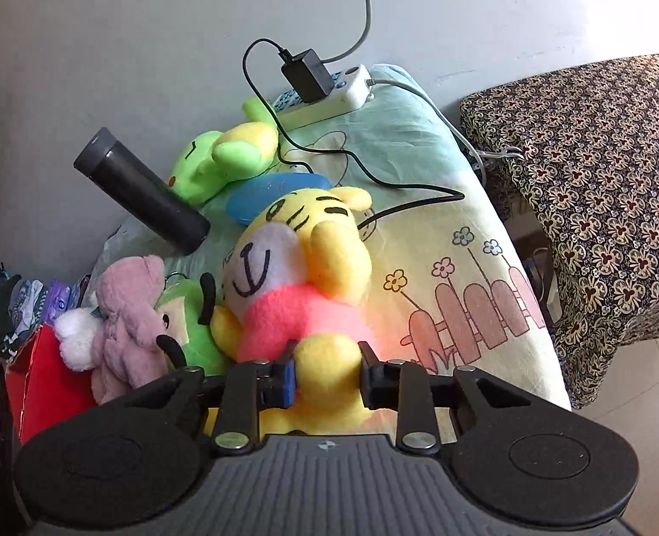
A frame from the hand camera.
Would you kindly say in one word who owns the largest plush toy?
Unknown
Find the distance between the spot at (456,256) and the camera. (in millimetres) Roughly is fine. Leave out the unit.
225
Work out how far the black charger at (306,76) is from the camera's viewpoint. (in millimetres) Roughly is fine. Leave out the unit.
360
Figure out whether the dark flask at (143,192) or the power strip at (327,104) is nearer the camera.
dark flask
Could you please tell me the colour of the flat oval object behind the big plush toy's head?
The flat oval object is blue.
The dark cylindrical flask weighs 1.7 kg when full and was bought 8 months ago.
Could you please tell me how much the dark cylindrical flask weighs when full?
The flask weighs 1.7 kg when full.
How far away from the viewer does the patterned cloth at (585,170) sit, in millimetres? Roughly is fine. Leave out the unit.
324
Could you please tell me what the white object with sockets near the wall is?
A power strip
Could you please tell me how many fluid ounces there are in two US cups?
16 US fluid ounces
